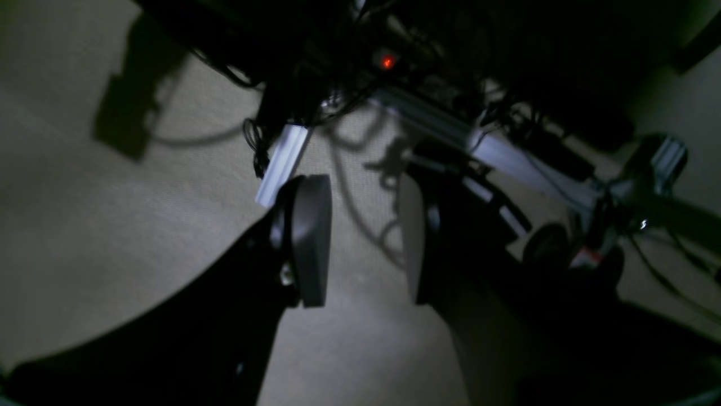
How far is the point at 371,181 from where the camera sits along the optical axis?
24.6 cm

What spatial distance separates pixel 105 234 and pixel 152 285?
0.189 ft

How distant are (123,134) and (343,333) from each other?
245 millimetres

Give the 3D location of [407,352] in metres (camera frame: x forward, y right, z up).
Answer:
(0.291, 0.044, -0.141)

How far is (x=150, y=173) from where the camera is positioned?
240 mm

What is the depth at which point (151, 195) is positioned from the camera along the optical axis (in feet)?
0.807

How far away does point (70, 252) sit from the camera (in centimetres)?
26.9

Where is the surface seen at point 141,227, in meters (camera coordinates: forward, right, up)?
(0.254, -0.182, -0.020)

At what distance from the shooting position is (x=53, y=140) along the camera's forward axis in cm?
23.7

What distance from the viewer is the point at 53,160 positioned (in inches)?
9.55

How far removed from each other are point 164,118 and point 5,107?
0.422ft

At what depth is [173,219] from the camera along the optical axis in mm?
251

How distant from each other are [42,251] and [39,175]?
7.3cm

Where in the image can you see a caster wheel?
[543,243]

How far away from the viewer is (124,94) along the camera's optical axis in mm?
223
